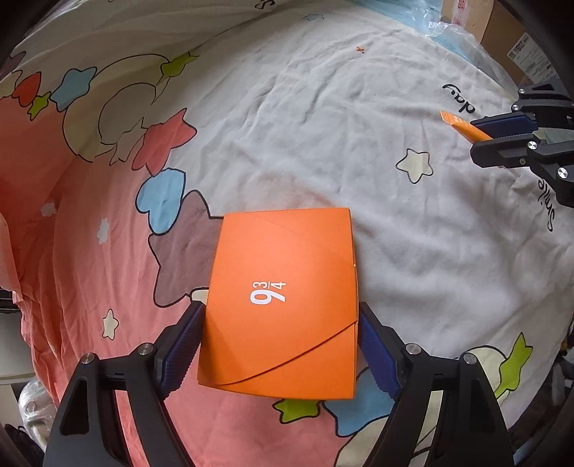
(1) What distance separates the spot at pixel <155, 401> from the camera? Round it.
Solution: Approx. 0.05 meters.
(2) camera to the spot at pixel <424, 331> distance pls
Round it.
Solution: Approx. 0.12 meters.
(3) Depth of the orange box located at <283, 305> from the viewer? Round it.
Solution: Approx. 0.10 meters.
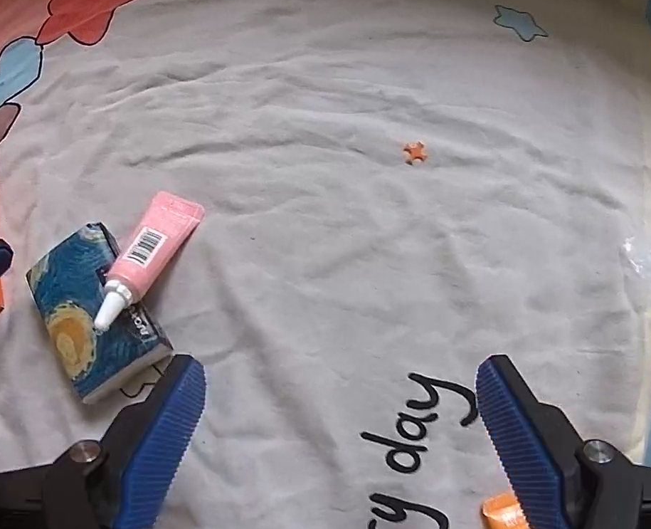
(4) What distance separates the spot at pixel <399, 94> from the camera? Round it.
Solution: Approx. 0.20 meters.
(5) camera to the spot at pixel <7, 10> distance pls
Round it.
Solution: Approx. 0.23 meters.
(6) Depth of the spot at pixel <403, 519> from the viewer? Round it.
Solution: Approx. 0.16 meters.
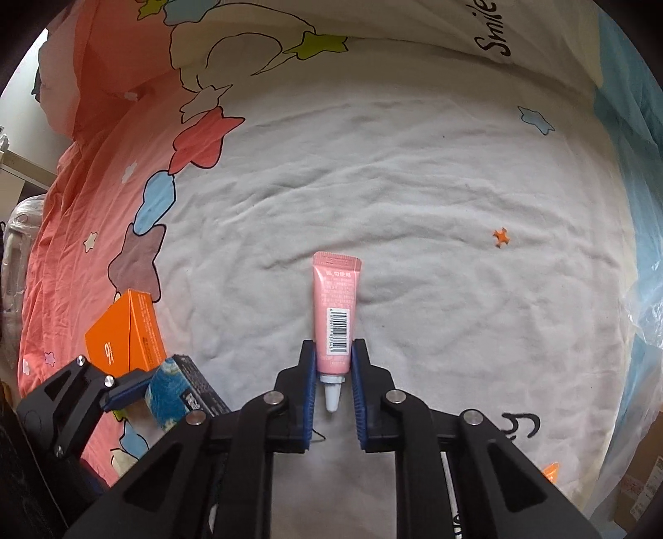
(7) What distance separates the small pink tube located at <336, 315> from the camera? Round it.
Solution: Approx. 0.12 meters.
(8) camera to the spot at pixel <375, 494> distance pls
Round it.
Solution: Approx. 0.11 meters.
(9) Depth of the orange box located at <124, 338> from the viewer? Round it.
Solution: Approx. 0.14 meters.
